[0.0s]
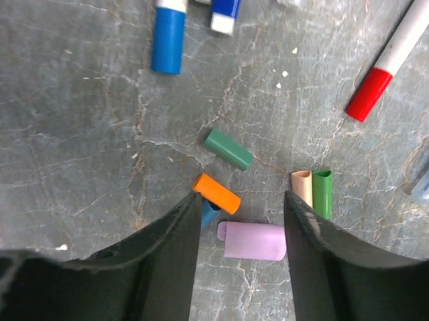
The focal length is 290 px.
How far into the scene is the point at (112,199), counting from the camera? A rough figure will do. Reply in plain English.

The distance between the lens and the point at (112,199) is 19 cm.

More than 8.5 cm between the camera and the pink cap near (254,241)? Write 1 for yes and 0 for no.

1

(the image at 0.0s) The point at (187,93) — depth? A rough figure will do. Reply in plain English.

The depth of the point at (187,93) is 17 cm.

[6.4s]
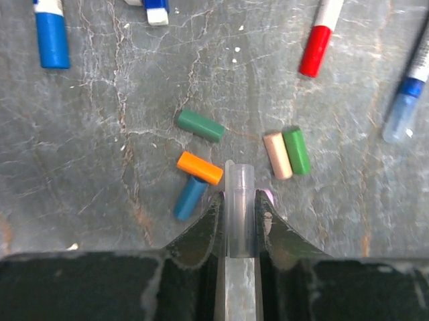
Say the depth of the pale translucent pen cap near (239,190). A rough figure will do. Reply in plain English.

From the viewpoint of this photo, the pale translucent pen cap near (239,190) is 14 cm away.

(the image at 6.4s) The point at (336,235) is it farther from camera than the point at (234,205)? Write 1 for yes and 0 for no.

1

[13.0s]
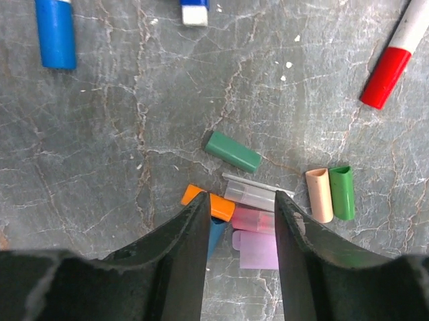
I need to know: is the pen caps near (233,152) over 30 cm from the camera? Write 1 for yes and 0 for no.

0

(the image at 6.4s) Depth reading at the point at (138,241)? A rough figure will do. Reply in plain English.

Measured from the camera, the point at (138,241) is 22 cm away.

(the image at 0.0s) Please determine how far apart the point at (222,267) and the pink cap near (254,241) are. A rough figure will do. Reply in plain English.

Straight-line distance, the point at (222,267) to the pink cap near (254,241): 4 cm.

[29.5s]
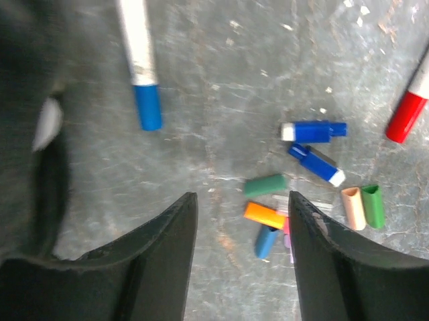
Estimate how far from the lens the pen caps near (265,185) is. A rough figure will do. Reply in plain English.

The pen caps near (265,185) have a depth from the camera of 21 cm.

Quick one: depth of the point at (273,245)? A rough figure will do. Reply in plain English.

By my estimate, the point at (273,245) is 24 cm from the camera.

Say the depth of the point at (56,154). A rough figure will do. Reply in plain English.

From the lens, the point at (56,154) is about 23 cm away.

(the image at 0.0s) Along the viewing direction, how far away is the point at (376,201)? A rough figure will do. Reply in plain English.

Relative to the camera, the point at (376,201) sits at a depth of 18 cm.

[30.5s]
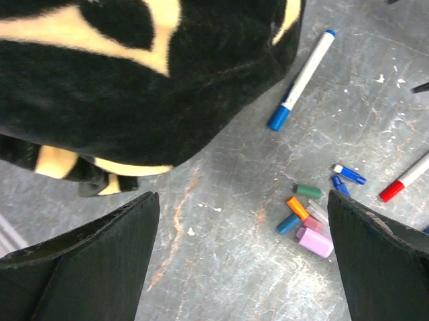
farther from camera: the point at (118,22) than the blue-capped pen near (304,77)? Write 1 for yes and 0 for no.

0

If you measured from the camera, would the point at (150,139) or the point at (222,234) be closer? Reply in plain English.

Weighing the point at (150,139) against the point at (222,234) for camera distance, the nearer is the point at (150,139).

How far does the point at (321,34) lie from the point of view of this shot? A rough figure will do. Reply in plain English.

The camera is separated from the point at (321,34) by 36 cm.

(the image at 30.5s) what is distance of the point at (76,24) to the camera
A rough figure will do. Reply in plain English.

The distance from the camera to the point at (76,24) is 15 cm.

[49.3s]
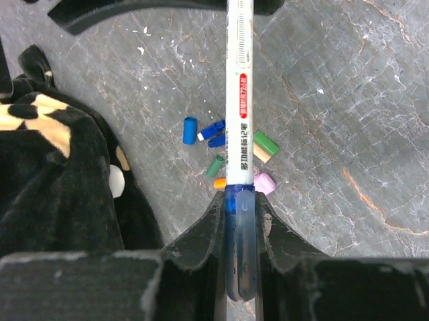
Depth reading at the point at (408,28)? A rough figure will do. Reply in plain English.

The point at (408,28) is at a depth of 21 cm.

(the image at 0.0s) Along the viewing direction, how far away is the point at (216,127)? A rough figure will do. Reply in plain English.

Looking through the camera, the point at (216,127) is about 17 cm away.

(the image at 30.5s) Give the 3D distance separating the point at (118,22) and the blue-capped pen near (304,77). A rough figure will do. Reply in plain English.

As the crow flies, the point at (118,22) to the blue-capped pen near (304,77) is 26 cm.

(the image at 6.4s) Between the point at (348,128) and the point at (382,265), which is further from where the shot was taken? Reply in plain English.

Comparing how far the point at (382,265) and the point at (348,128) are from the camera, the farther is the point at (348,128).

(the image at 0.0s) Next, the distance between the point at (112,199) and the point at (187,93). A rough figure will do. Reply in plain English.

From the point at (112,199) to the point at (187,93) it is 8 cm.

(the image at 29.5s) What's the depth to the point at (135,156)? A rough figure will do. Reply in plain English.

The camera depth at the point at (135,156) is 23 cm.

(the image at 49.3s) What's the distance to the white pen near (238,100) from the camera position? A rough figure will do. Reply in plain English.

The photo places the white pen near (238,100) at a depth of 11 cm.

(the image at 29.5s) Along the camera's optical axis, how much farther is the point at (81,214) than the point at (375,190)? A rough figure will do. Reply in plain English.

Taking the point at (375,190) as the reference, the point at (81,214) is farther away by 9 cm.

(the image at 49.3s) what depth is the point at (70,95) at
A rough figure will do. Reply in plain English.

The camera is separated from the point at (70,95) by 48 cm.

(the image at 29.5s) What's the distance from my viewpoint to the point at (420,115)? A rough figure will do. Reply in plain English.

The camera depth at the point at (420,115) is 17 cm.

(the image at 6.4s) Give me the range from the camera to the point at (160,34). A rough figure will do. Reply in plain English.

Along the camera's viewing axis, the point at (160,34) is 19 cm out.

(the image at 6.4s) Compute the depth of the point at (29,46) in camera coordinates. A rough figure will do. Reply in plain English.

The photo places the point at (29,46) at a depth of 20 cm.

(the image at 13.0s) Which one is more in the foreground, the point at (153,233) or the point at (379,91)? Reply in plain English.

The nearer to the camera, of the point at (153,233) and the point at (379,91), is the point at (153,233).

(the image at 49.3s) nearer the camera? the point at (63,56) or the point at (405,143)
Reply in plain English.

Checking the point at (63,56) against the point at (405,143), the one with less depth is the point at (405,143).

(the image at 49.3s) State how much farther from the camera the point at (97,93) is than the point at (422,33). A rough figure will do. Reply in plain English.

The offset in depth of the point at (97,93) relative to the point at (422,33) is 24 cm.

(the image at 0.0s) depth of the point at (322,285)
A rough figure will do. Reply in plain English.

The range from the camera to the point at (322,285) is 7 cm.

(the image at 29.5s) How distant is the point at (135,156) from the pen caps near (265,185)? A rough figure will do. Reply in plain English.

The vector from the pen caps near (265,185) to the point at (135,156) has a length of 10 cm.

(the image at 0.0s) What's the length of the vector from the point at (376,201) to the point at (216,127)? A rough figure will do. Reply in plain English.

The distance separating the point at (376,201) and the point at (216,127) is roughly 12 cm.

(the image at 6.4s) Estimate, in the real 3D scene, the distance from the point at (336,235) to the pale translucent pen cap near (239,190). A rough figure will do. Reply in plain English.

The real-world distance between the point at (336,235) and the pale translucent pen cap near (239,190) is approximately 11 cm.

